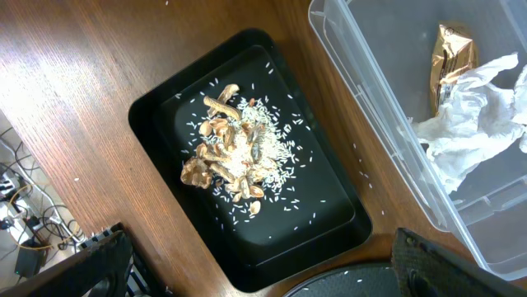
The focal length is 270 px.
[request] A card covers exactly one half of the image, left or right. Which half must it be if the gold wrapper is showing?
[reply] left
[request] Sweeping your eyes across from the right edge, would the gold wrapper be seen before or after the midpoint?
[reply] before
